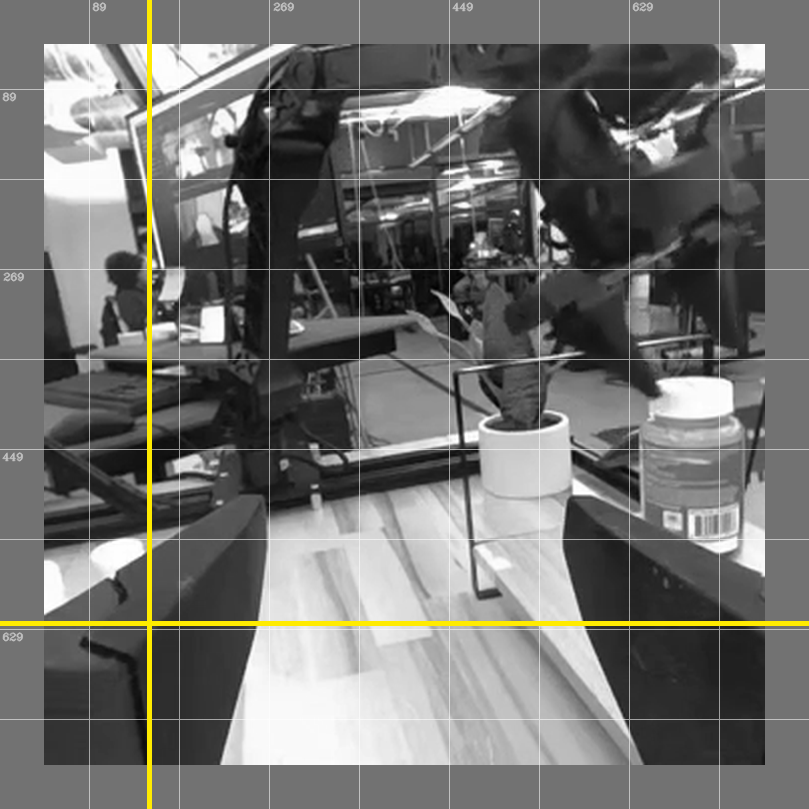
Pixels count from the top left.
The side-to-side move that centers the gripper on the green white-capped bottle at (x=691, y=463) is 20.1 centimeters to the right.
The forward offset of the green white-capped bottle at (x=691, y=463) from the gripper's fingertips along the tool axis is 27.9 centimeters.
